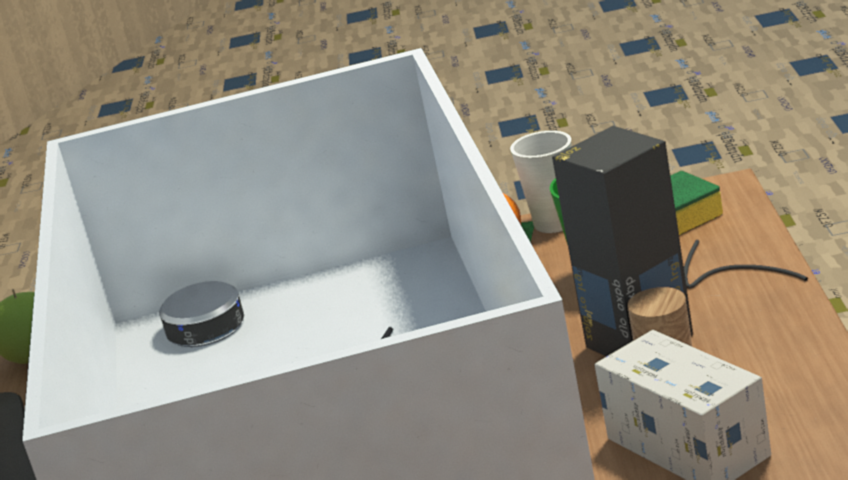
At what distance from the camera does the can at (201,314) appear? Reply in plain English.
Looks like 1.71m.
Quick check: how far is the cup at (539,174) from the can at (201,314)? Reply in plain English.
About 0.38m apart.
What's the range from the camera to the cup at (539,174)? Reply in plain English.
1.77m, roughly.
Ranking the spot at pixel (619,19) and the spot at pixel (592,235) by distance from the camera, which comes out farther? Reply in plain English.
The farther one is the spot at pixel (619,19).
